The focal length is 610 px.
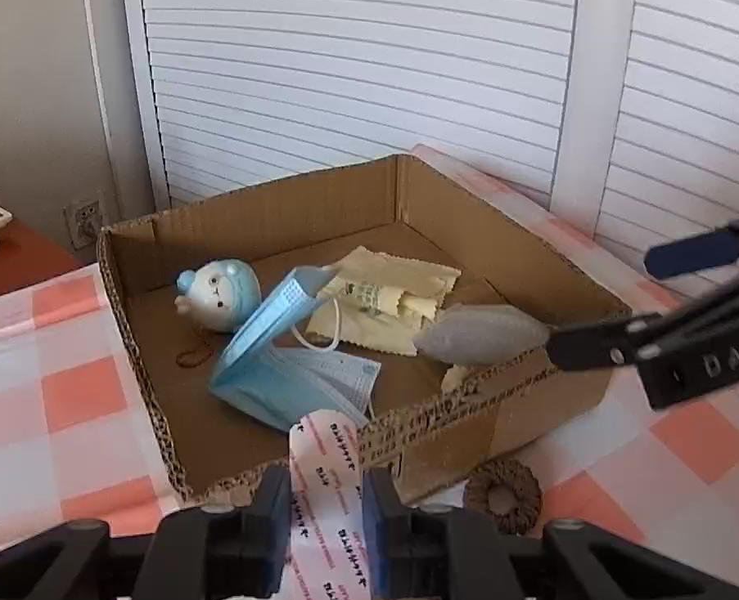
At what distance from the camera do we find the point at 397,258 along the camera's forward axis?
0.47 m

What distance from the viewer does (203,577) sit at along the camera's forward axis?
0.246 ft

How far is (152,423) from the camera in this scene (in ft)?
0.81

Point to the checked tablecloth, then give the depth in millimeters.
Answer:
(25, 391), 363 millimeters

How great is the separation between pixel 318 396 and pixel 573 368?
14.9 cm

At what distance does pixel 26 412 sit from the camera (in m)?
0.35

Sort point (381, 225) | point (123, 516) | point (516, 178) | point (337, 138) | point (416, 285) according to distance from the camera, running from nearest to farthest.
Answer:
point (123, 516) → point (416, 285) → point (381, 225) → point (516, 178) → point (337, 138)

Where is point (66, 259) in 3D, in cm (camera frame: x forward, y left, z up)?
(60.4, 32.7, 4.7)

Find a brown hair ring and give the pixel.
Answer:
(504,494)

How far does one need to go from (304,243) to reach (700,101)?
35.6 cm

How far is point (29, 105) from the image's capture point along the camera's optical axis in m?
0.85

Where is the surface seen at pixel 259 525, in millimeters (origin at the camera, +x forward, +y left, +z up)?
(101, 19, -40)

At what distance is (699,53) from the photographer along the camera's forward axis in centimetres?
41.9

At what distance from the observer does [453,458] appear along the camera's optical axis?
0.29 metres

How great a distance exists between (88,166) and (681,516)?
3.385 feet

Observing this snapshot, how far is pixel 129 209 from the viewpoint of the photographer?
1086mm

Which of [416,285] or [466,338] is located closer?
[466,338]

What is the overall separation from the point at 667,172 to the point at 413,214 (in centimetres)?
23.3

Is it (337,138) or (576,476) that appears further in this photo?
(337,138)
